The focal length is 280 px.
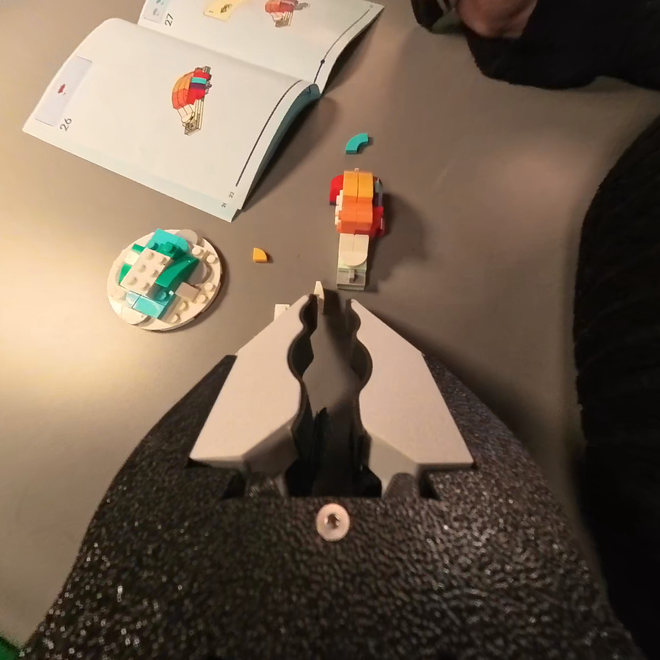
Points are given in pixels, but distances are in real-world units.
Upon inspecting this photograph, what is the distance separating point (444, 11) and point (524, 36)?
0.223ft

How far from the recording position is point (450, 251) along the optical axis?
17.0 centimetres

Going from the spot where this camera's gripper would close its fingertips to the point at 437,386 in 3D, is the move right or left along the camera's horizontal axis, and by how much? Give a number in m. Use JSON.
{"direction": "right", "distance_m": 0.032}

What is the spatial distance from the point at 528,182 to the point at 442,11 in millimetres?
163

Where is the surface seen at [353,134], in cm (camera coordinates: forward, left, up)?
(19.8, -1.7, 13.9)

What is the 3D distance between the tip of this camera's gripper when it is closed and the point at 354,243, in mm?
35

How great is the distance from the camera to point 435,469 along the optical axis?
0.063m

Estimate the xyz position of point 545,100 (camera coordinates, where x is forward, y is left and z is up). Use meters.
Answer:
(0.208, -0.162, 0.173)

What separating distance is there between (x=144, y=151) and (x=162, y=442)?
0.678 feet

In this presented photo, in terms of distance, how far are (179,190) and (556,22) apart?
10.92 inches

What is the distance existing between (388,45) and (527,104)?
4.74 inches

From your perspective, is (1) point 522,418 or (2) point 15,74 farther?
(2) point 15,74

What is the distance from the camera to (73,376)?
0.146 metres

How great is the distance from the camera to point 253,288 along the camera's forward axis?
162 mm

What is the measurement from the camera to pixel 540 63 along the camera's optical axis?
0.663 feet

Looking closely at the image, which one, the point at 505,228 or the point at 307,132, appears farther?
the point at 307,132

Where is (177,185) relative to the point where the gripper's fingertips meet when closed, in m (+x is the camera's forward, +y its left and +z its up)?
(0.028, 0.100, 0.079)

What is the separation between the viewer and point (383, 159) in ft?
0.627

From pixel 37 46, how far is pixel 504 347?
1.363 ft

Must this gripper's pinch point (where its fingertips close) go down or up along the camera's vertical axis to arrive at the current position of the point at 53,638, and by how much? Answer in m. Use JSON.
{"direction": "down", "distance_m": 0.060}

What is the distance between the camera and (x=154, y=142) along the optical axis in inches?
7.30

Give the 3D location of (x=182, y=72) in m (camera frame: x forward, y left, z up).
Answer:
(0.193, 0.103, 0.180)

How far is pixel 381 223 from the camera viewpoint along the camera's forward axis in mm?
159

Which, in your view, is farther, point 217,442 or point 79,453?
point 79,453

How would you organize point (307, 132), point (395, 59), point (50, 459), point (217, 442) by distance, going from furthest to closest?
1. point (395, 59)
2. point (307, 132)
3. point (50, 459)
4. point (217, 442)

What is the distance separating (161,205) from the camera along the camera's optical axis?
0.179 meters

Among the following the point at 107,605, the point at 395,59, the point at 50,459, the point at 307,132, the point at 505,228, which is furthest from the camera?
the point at 395,59
